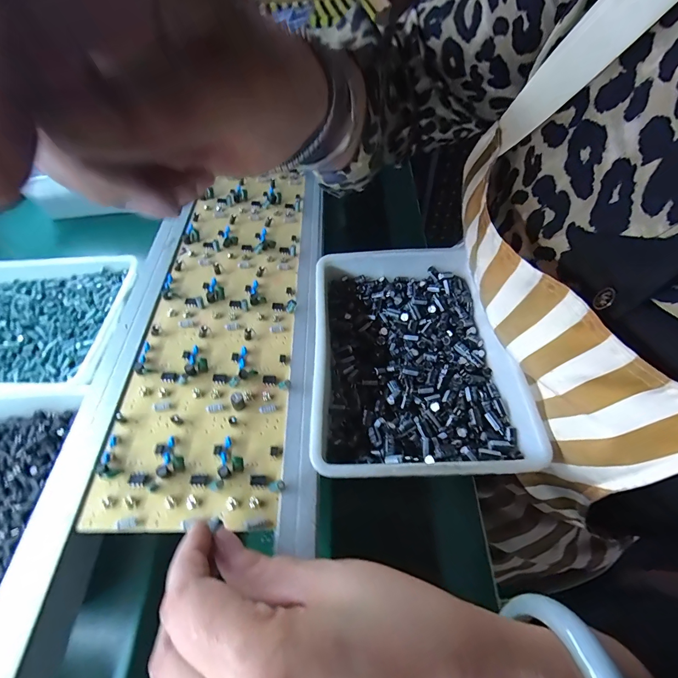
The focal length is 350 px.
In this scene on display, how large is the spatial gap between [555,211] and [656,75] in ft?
0.207

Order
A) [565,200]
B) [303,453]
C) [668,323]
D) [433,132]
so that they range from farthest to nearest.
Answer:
1. [433,132]
2. [303,453]
3. [565,200]
4. [668,323]

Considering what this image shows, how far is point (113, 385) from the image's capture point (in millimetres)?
238

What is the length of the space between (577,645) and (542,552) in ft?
0.750

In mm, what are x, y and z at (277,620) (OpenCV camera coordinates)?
(-21, 97, 121)

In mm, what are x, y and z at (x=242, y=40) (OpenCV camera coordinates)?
(-33, -102, 120)

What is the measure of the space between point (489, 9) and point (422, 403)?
264 mm

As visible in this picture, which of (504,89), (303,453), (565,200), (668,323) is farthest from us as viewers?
(504,89)

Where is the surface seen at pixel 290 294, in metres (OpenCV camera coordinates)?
(-0.041, -0.038, 0.300)

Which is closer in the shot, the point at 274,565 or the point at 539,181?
the point at 274,565

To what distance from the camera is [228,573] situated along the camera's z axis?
0.160 metres

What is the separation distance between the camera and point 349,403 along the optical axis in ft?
0.890

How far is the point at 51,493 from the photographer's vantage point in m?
0.200

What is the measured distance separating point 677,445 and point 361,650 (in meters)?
0.157

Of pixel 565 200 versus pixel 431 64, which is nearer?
pixel 565 200

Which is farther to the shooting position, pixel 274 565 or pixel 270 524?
pixel 270 524

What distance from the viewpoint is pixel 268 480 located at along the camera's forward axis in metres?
0.213

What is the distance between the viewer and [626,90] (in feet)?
0.534

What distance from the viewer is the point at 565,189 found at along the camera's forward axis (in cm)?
19.0

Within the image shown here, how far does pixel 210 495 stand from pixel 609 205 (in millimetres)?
262

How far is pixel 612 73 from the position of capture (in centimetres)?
16.5

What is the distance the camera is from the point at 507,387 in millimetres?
259
